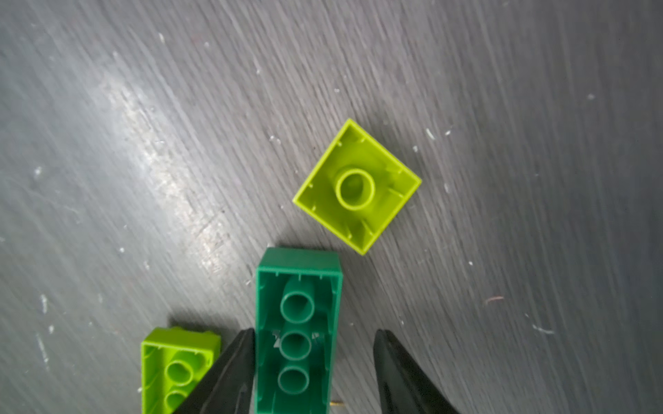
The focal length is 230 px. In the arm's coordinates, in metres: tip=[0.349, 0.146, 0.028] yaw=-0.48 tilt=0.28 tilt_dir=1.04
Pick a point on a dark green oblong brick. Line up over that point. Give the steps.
Dark green oblong brick: pixel (295, 340)
Going straight down, the gripper lands at: (322, 341)
Offset right in the image ≈ -0.010 m
Offset up in the image ≈ 0.000 m
Image right, in the arm's axes = (cos(yaw), sin(yaw)) = (cos(-0.48), sin(-0.48)) = (0.887, -0.462)
Image up, in the arm's axes = (-sin(yaw), cos(yaw)) = (0.462, 0.887)
Move = offset right · image right + offset up · image up = -0.010 · (0.887, -0.462) + 0.000 · (0.462, 0.887) = (-0.009, 0.005) m
New position = tip + move = (0.349, 0.146) + (-0.009, 0.005) = (0.340, 0.151) m
Distance to move = √((-0.009)² + 0.005²) = 0.010 m
Lined up before moving (within 0.02 m)? 0.010 < 0.02, so yes
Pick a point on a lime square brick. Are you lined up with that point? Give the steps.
Lime square brick: pixel (357, 186)
Going straight down, the gripper lands at: (322, 341)
Offset right in the image ≈ 0.013 m
Offset up in the image ≈ 0.059 m
Image right, in the arm's axes = (cos(yaw), sin(yaw)) = (cos(-0.48), sin(-0.48)) = (0.887, -0.462)
Image up, in the arm's axes = (-sin(yaw), cos(yaw)) = (0.462, 0.887)
Move = offset right · image right + offset up · image up = 0.013 · (0.887, -0.462) + 0.059 · (0.462, 0.887) = (0.039, 0.046) m
New position = tip + move = (0.349, 0.146) + (0.039, 0.046) = (0.388, 0.192) m
Distance to move = √(0.039² + 0.046²) = 0.060 m
Lined up (within 0.02 m)? 0.060 ≥ 0.02, so no
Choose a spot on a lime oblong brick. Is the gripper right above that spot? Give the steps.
Lime oblong brick: pixel (175, 368)
Going straight down, the gripper lands at: (322, 341)
Offset right in the image ≈ -0.069 m
Offset up in the image ≈ -0.023 m
Image right, in the arm's axes = (cos(yaw), sin(yaw)) = (cos(-0.48), sin(-0.48)) = (0.887, -0.462)
Image up, in the arm's axes = (-sin(yaw), cos(yaw)) = (0.462, 0.887)
Move = offset right · image right + offset up · image up = -0.069 · (0.887, -0.462) + (-0.023) · (0.462, 0.887) = (-0.072, 0.011) m
New position = tip + move = (0.349, 0.146) + (-0.072, 0.011) = (0.277, 0.157) m
Distance to move = √((-0.072)² + 0.011²) = 0.073 m
Lined up (within 0.02 m)? 0.073 ≥ 0.02, so no
